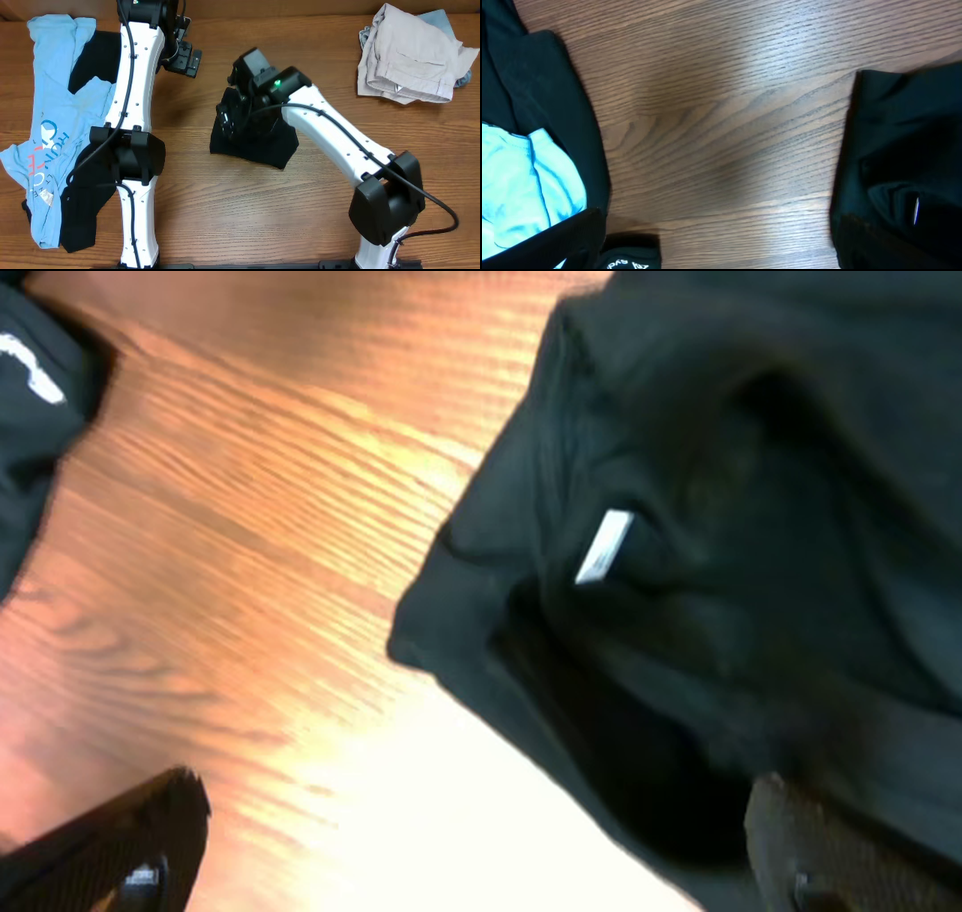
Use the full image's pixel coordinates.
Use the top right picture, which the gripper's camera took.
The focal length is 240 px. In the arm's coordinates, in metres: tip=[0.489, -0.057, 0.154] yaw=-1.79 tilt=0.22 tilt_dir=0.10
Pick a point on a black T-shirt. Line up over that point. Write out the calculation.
Black T-shirt: at (902, 150)
Spot straight below the gripper: (733, 131)
Gap right in the image ≈ 0.163 m
Gap up in the image ≈ -0.014 m
Image right, in the arm's axes = (cos(yaw), sin(yaw)) = (cos(-1.79), sin(-1.79)) = (-0.217, -0.976)
Image up, in the arm's axes = (-sin(yaw), cos(yaw)) = (0.976, -0.217)
Move = gap right × image right + gap up × image up = 0.163 × (-0.217, -0.976) + (-0.014) × (0.976, -0.217) = (-0.049, -0.156) m
New position = tip + move = (0.489, -0.057) + (-0.049, -0.156) = (0.440, -0.213) m
Length of the move = √((-0.049)² + (-0.156)²) = 0.164 m
Lined up to begin with (within 0.02 m)? 0.164 ≥ 0.02, so no
